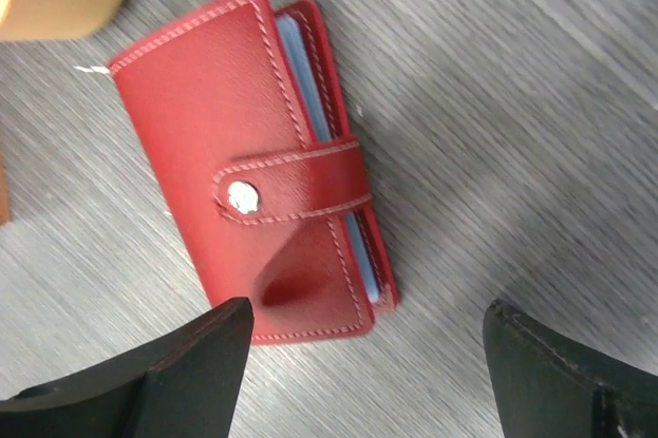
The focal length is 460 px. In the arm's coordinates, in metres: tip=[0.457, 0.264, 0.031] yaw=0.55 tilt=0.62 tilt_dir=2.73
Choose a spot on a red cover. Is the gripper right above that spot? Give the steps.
Red cover: at (203, 75)
Where the gripper would land: (364, 307)
Error right in the image ≈ -0.045 m
Error up in the image ≈ 0.071 m
Image right, in the arm's axes = (cos(yaw), sin(yaw)) = (cos(0.55), sin(0.55)) = (0.853, 0.523)
Image up, in the arm's axes = (-sin(yaw), cos(yaw)) = (-0.523, 0.853)
Move = error right × image right + error up × image up = -0.045 × (0.853, 0.523) + 0.071 × (-0.523, 0.853) = (-0.076, 0.037) m
Target = tip + move = (0.457, 0.264) + (-0.076, 0.037) = (0.381, 0.301) m
Length of the move = √((-0.076)² + 0.037²) = 0.085 m
Lined up (within 0.02 m)? 0.085 ≥ 0.02, so no
